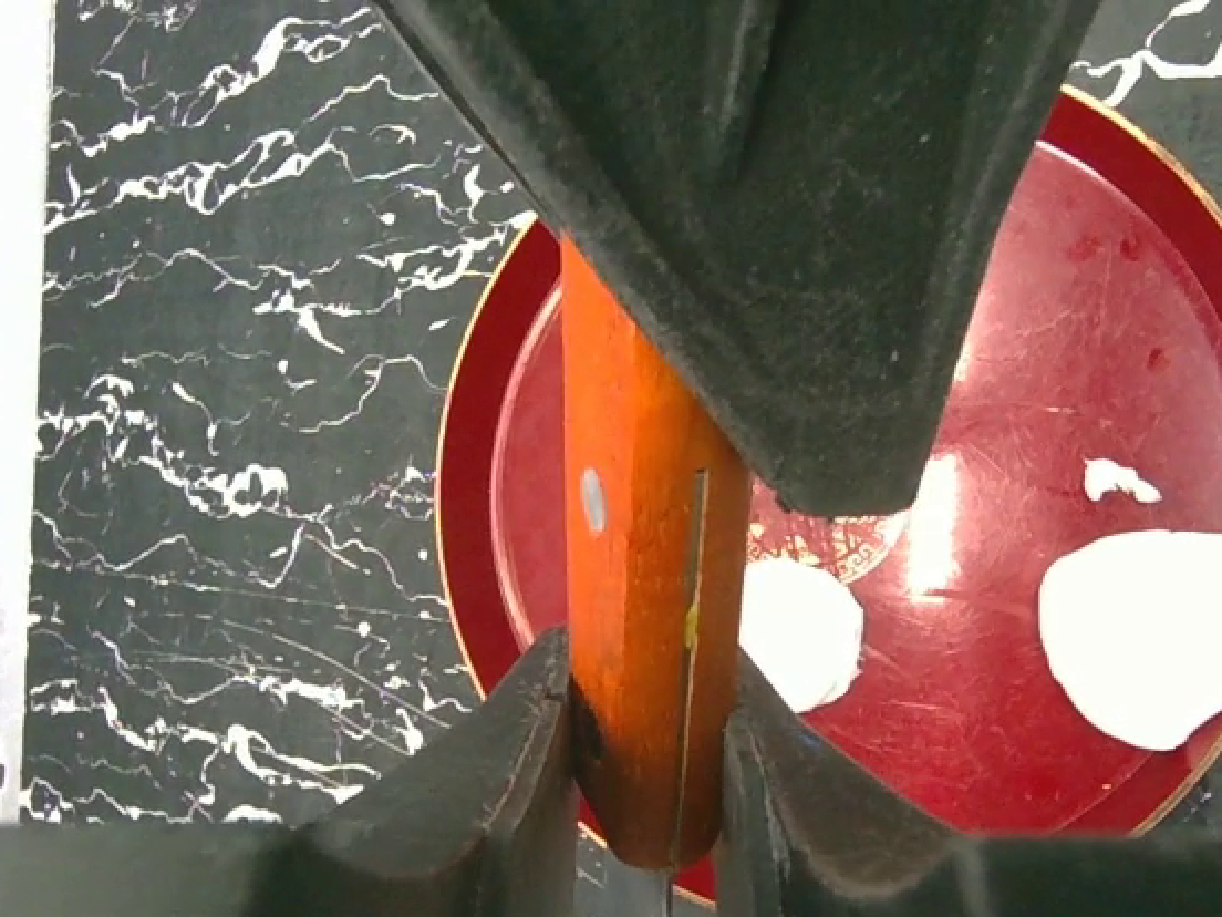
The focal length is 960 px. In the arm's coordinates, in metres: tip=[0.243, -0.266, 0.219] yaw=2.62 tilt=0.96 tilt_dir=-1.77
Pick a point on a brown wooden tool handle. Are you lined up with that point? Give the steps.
Brown wooden tool handle: at (654, 466)
Going straight down, the gripper lands at: (889, 598)
Error right in the picture: about 0.025 m, after correcting for the viewing angle (in raw pixels, the point is left of the landing spot)
Error up in the picture: about 0.024 m
Picture right, in the arm's axes = (cos(yaw), sin(yaw)) = (cos(2.62), sin(2.62)) = (-0.867, 0.498)
Picture up, in the arm's axes = (-sin(yaw), cos(yaw)) = (-0.498, -0.867)
Move = error right * picture right + error up * picture up = 0.025 * (-0.867, 0.498) + 0.024 * (-0.498, -0.867) = (-0.034, -0.008) m
New position = tip + move = (0.243, -0.266) + (-0.034, -0.008) = (0.209, -0.274) m
Distance to move = sqrt((-0.034)^2 + (-0.008)^2) = 0.035 m
Lined up (within 0.02 m)? 0.035 >= 0.02, so no
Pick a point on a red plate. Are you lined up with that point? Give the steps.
Red plate: at (1123, 364)
Going straight down, the gripper lands at: (889, 598)
Error right in the picture: about 0.074 m
Error up in the picture: about 0.076 m
Picture right, in the arm's axes = (cos(yaw), sin(yaw)) = (cos(2.62), sin(2.62)) = (-0.867, 0.498)
Picture up, in the arm's axes = (-sin(yaw), cos(yaw)) = (-0.498, -0.867)
Move = error right * picture right + error up * picture up = 0.074 * (-0.867, 0.498) + 0.076 * (-0.498, -0.867) = (-0.102, -0.029) m
New position = tip + move = (0.243, -0.266) + (-0.102, -0.029) = (0.141, -0.295) m
Distance to move = sqrt((-0.102)^2 + (-0.029)^2) = 0.106 m
Lined up (within 0.02 m)? 0.106 >= 0.02, so no
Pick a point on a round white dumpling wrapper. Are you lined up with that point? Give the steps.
Round white dumpling wrapper: at (1169, 630)
Going straight down, the gripper lands at: (889, 598)
Error right in the picture: about 0.087 m
Error up in the picture: about -0.007 m
Picture right, in the arm's axes = (cos(yaw), sin(yaw)) = (cos(2.62), sin(2.62)) = (-0.867, 0.498)
Picture up, in the arm's axes = (-sin(yaw), cos(yaw)) = (-0.498, -0.867)
Move = error right * picture right + error up * picture up = 0.087 * (-0.867, 0.498) + (-0.007) * (-0.498, -0.867) = (-0.072, 0.049) m
New position = tip + move = (0.243, -0.266) + (-0.072, 0.049) = (0.171, -0.217) m
Distance to move = sqrt((-0.072)^2 + 0.049^2) = 0.087 m
Lined up (within 0.02 m)? 0.087 >= 0.02, so no
